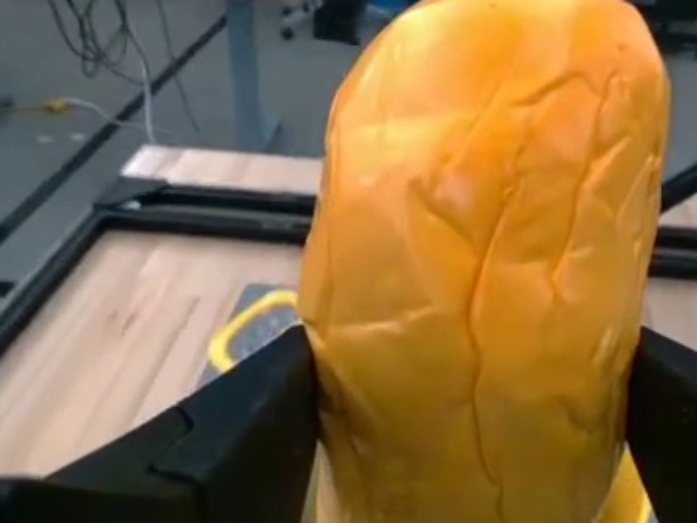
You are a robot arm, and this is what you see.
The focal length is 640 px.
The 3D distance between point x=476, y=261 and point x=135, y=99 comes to 3.155 m.
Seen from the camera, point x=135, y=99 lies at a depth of 2.992 m.
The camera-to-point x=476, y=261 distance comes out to 0.082 m.
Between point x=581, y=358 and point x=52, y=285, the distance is 0.634 m.
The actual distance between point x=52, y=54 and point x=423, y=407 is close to 3.751 m.
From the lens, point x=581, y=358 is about 0.083 m away.
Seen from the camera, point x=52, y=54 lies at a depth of 3.358 m.
